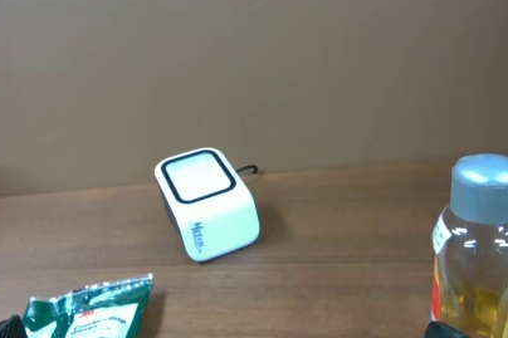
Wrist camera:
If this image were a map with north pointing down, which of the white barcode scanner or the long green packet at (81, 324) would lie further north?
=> The long green packet.
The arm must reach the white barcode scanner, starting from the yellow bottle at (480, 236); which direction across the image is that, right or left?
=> Left.
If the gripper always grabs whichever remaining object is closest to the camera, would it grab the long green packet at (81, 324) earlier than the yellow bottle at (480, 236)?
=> No.
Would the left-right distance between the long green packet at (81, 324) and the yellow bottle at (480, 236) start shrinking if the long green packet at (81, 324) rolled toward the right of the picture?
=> Yes.
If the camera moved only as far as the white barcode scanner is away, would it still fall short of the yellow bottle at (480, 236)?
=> No.
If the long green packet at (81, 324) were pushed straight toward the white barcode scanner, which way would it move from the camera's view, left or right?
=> Right.
